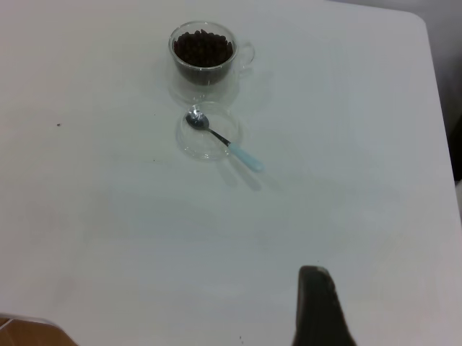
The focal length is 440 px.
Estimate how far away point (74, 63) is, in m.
0.622
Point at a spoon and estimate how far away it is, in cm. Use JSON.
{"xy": [196, 118], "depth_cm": 57.9}
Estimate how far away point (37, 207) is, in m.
0.501
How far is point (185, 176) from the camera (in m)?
0.536
